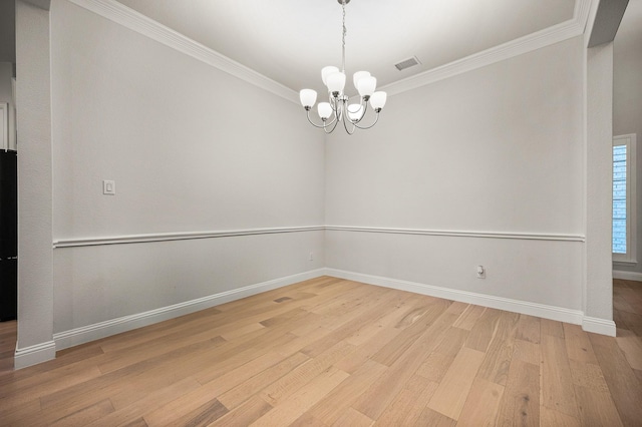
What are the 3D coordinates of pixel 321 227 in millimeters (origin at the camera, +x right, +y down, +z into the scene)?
(8, 221, 4473)

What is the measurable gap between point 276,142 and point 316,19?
1605 mm

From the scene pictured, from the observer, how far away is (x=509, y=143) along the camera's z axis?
2.91m

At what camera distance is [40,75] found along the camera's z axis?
1.88 metres

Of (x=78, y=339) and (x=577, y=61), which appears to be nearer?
(x=78, y=339)

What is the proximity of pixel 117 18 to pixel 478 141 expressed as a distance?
3694 millimetres

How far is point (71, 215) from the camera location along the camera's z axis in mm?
2146

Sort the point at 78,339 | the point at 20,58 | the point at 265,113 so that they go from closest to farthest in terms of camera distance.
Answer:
the point at 20,58 < the point at 78,339 < the point at 265,113

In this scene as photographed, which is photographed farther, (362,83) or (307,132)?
(307,132)

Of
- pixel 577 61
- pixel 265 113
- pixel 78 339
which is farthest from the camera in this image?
pixel 265 113

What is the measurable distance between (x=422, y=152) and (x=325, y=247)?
2092 millimetres

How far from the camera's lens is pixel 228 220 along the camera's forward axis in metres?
3.21

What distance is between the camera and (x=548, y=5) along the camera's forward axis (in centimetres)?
231

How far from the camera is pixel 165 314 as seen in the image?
8.70 ft

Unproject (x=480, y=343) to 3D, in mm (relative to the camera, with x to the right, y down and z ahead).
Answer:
(1288, 1045, 2209)

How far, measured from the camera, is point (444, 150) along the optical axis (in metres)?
3.32

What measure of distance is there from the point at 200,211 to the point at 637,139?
618 cm

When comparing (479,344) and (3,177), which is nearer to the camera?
(479,344)

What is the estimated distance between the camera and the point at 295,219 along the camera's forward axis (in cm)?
405

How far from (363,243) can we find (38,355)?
11.2 feet

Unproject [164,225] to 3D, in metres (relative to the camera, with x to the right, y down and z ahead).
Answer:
(-1.52, 0.11, 2.66)

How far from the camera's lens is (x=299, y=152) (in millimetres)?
4094

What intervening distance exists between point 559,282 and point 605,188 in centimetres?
93
